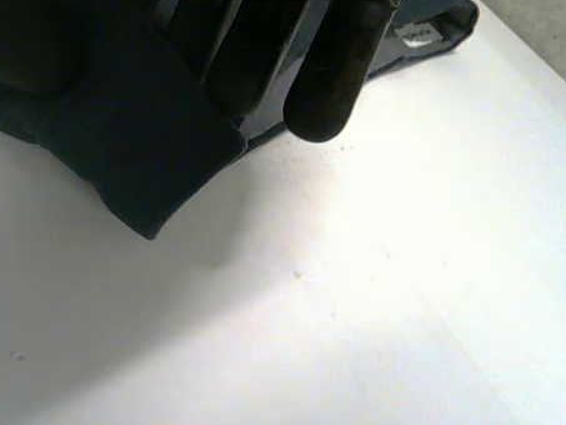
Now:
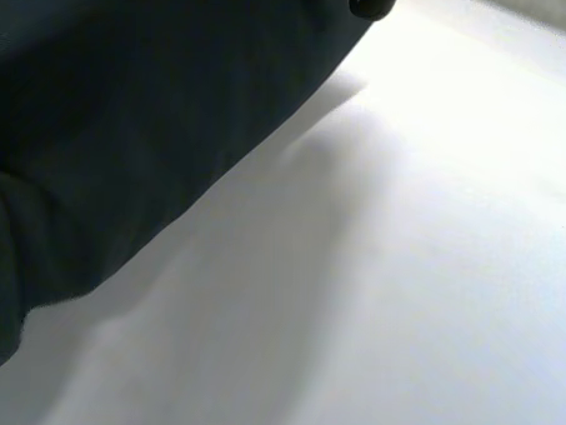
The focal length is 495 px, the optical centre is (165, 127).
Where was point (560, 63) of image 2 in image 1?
[488, 36]
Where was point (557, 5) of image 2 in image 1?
[510, 2]
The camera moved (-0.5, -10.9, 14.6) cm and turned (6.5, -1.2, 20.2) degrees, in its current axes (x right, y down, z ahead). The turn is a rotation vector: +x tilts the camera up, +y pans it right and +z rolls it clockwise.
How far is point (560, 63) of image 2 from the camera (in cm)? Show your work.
Match in image 1: (488, 36)
Lens distortion: too large to triangulate
Depth by eye ≈ 41.6 cm
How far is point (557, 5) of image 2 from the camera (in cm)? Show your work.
Match in image 1: (510, 2)
Lens distortion: too large to triangulate
Depth by eye ≈ 46.2 cm
